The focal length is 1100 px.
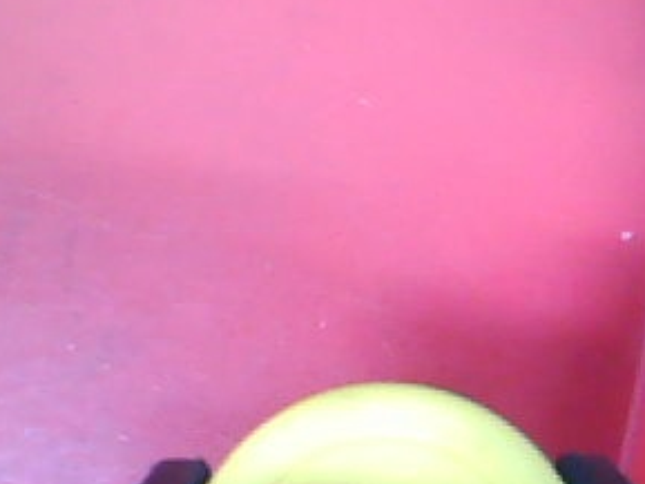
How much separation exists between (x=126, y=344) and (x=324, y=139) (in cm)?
5.0

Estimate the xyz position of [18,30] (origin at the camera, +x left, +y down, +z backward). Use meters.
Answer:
(0.056, -0.039, -0.210)

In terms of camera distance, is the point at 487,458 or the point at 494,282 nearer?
the point at 487,458

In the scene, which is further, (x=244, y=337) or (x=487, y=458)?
(x=244, y=337)

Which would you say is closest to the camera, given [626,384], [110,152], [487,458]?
[487,458]

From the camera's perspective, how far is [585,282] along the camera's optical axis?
187 millimetres

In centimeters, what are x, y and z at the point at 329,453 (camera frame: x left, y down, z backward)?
(-0.1, 1.9, -10.0)

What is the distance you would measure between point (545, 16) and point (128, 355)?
0.095 meters

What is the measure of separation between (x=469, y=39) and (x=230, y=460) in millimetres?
115

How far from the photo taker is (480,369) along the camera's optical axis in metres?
0.186

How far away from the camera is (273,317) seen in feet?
0.630

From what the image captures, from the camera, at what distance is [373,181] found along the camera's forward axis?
19.5 centimetres

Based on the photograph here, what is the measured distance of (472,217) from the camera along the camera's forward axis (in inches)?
7.55

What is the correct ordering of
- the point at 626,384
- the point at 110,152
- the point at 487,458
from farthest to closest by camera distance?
the point at 110,152 → the point at 626,384 → the point at 487,458

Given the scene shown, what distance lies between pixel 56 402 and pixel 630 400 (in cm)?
9.8

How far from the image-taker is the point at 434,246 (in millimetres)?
191

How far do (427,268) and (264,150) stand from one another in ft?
0.119

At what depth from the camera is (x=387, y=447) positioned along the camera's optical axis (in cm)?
10.0

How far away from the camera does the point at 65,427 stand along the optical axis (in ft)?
0.631

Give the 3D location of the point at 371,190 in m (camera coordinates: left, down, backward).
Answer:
(-0.009, -0.009, -0.195)

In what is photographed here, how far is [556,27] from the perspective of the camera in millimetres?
197
